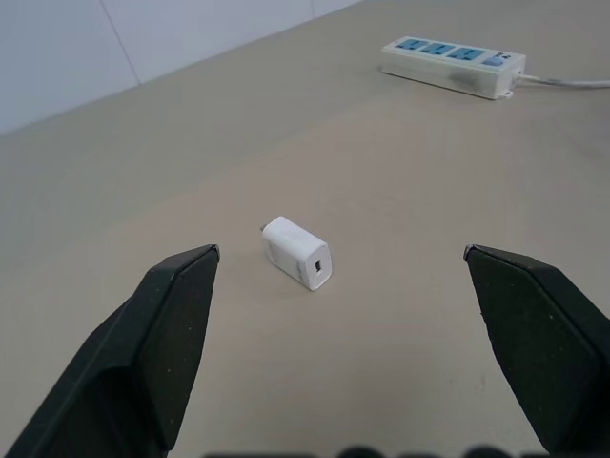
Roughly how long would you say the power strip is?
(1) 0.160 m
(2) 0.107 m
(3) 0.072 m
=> (1)
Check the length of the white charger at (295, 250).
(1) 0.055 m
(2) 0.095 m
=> (1)
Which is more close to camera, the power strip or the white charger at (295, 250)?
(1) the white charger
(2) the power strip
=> (1)
